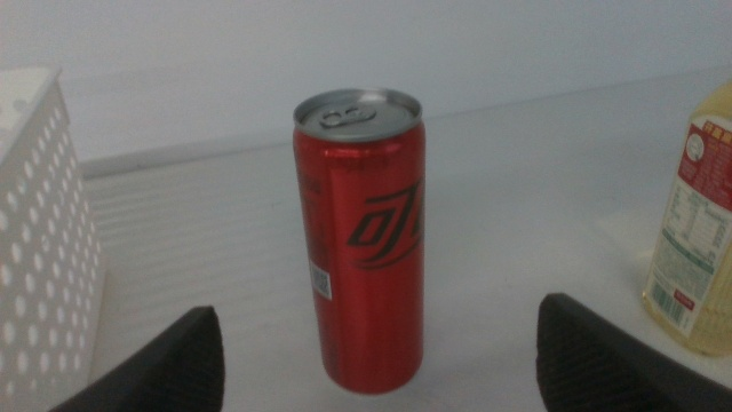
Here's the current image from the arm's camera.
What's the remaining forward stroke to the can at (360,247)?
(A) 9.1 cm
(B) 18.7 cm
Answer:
A
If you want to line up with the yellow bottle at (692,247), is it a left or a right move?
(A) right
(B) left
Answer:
A
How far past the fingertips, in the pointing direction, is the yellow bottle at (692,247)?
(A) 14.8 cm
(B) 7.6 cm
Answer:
A
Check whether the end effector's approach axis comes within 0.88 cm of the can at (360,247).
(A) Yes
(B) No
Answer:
B
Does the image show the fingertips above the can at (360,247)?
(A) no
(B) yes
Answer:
A
